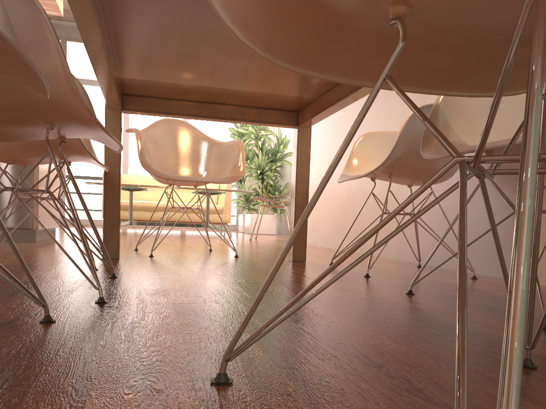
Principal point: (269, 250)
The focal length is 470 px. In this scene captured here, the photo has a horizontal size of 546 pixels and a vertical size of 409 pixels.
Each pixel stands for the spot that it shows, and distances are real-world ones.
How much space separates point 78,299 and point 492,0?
1.07m

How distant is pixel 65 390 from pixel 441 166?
1.80 m

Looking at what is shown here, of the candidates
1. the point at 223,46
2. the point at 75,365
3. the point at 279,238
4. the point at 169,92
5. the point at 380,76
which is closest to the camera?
the point at 380,76

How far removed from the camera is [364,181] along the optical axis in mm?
3427

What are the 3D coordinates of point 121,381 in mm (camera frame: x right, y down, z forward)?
(-189, 168, 601)

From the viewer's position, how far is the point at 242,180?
808cm

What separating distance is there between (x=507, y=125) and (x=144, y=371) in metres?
1.43

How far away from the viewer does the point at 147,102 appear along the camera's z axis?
7.40 feet

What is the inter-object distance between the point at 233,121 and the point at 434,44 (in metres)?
1.87

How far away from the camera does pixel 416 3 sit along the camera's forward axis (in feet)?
1.51

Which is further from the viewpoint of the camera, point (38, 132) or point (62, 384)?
point (38, 132)

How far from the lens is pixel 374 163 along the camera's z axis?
2394 millimetres

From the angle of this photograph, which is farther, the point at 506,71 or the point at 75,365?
the point at 75,365

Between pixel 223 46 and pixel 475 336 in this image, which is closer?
pixel 475 336

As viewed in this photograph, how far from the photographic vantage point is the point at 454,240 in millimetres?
2407

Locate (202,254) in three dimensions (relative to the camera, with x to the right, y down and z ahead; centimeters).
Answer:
(-39, 3, 275)

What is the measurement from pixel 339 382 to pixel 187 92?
1.83 meters

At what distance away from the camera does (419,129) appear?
6.21 ft

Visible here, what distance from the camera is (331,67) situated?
0.62 meters

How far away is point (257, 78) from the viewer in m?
1.89

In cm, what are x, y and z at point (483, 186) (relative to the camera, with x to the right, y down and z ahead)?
(23, -7, 51)

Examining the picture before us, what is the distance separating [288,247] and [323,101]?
1676 millimetres

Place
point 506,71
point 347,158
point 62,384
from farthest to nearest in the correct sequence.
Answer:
1. point 347,158
2. point 62,384
3. point 506,71
